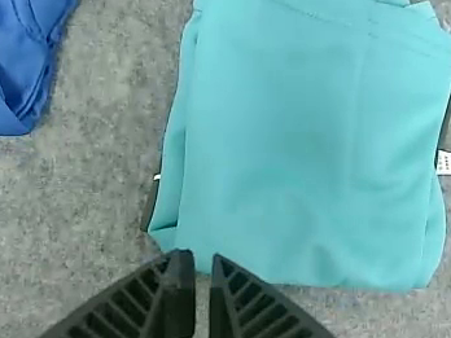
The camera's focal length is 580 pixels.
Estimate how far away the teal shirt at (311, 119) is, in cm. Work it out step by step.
Actual size ~ 14.1 cm
Opposite edges: (175, 96), (437, 141)
Size in the image = sqrt((437 - 175)**2 + (141 - 96)**2) = 266 px
Distance = focal length * actual size / size in the image = 580 * 14.1 / 266 = 30.7 cm
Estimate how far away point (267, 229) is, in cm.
29.3
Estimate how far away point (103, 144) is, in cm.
30.7
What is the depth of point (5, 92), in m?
0.287
